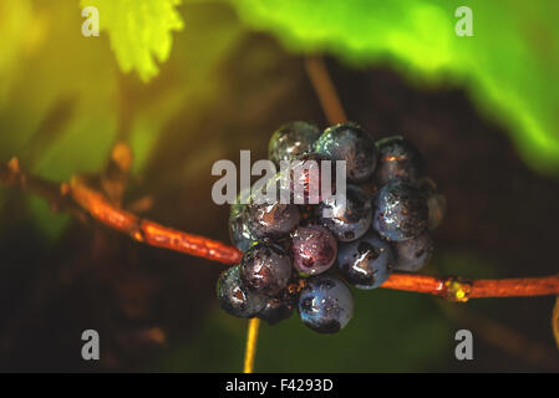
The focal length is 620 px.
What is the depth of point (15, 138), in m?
0.202
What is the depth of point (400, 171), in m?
0.153
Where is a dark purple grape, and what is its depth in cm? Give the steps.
Location: (350, 149)
Endpoints: (325, 131), (374, 169)
Span in the image = sqrt((374 - 325)^2 + (169 - 131)^2) = 62 px
Physical span ≈ 1.5 cm
Depth = focal length * physical span / span in the image = 620 * 1.5 / 62 = 15.0 cm
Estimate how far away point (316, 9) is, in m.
0.202
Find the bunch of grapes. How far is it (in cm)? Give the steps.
Location: (331, 229)
Endpoints: (232, 314), (418, 154)
Span in the image = sqrt((418 - 232)^2 + (314 - 154)^2) = 245 px
Physical span ≈ 5.8 cm
Depth = focal length * physical span / span in the image = 620 * 5.8 / 245 = 14.7 cm
